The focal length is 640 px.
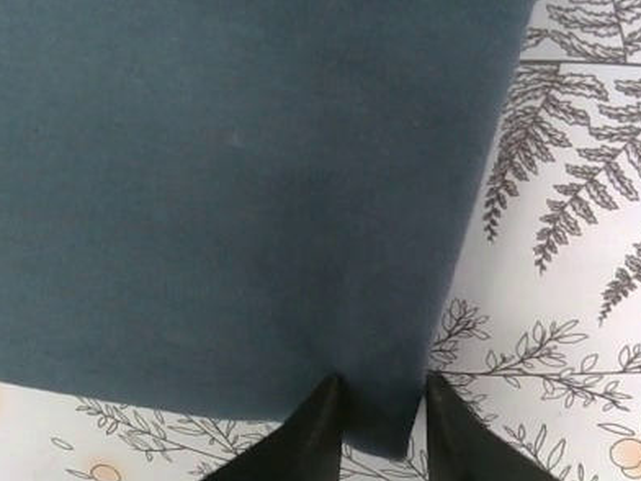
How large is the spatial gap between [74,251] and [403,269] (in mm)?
69

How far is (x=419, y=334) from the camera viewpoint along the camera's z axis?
0.13m

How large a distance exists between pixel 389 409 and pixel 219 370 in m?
0.04

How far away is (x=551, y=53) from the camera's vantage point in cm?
11.2

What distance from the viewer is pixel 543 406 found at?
14.3 cm

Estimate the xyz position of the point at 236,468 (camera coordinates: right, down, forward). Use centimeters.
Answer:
(-1.2, 3.2, 9.0)

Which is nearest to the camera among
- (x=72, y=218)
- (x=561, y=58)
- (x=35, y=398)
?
(x=561, y=58)

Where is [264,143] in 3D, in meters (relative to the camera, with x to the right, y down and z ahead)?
(-0.010, -0.018, 0.124)

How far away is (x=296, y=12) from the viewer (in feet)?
0.37

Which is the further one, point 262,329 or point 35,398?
point 35,398

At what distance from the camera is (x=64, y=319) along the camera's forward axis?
147 millimetres

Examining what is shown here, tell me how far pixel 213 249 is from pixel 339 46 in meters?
0.05

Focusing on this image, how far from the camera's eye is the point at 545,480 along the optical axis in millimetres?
82

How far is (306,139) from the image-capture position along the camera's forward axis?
0.400 feet

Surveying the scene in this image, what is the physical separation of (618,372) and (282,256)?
0.08 metres

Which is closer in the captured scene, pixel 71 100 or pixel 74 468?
pixel 71 100

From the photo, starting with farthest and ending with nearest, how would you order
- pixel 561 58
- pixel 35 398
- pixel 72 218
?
pixel 35 398
pixel 72 218
pixel 561 58

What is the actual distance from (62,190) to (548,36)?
97mm

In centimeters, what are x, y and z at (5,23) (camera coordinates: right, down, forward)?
(-5.5, -3.8, 12.3)

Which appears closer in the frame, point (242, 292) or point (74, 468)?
point (242, 292)

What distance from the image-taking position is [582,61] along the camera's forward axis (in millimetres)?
112

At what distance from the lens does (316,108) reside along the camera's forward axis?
4.70 inches
